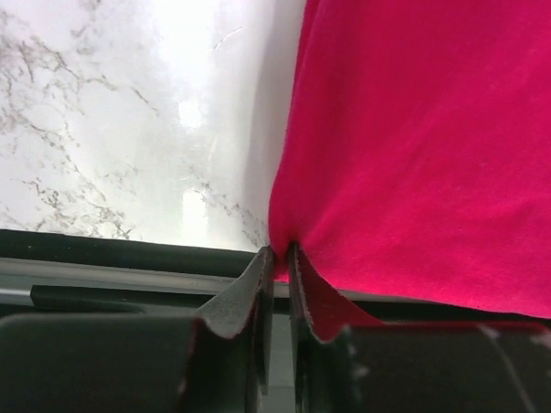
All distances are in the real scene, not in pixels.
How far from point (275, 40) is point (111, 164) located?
7.1 cm

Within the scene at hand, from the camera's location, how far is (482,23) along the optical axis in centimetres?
9.1

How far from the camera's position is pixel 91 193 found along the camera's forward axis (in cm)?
13.6

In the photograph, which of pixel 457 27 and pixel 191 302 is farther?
pixel 191 302

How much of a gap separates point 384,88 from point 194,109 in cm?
5.9

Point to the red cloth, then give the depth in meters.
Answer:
(426, 153), 0.114 meters

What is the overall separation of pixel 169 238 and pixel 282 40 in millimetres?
91

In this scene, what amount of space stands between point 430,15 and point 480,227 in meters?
0.077

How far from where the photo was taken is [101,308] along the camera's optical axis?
17.5cm

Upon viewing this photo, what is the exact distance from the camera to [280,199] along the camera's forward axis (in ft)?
0.410

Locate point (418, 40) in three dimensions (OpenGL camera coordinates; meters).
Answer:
(0.038, 0.045, -0.095)

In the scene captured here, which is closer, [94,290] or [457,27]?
[457,27]

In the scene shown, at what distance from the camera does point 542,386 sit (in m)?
0.030

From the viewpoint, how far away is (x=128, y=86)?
11.1 cm

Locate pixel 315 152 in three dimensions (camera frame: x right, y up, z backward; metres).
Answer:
(0.013, 0.017, -0.115)

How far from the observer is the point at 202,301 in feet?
0.577

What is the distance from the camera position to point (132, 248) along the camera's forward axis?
154 millimetres

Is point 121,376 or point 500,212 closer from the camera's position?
point 121,376
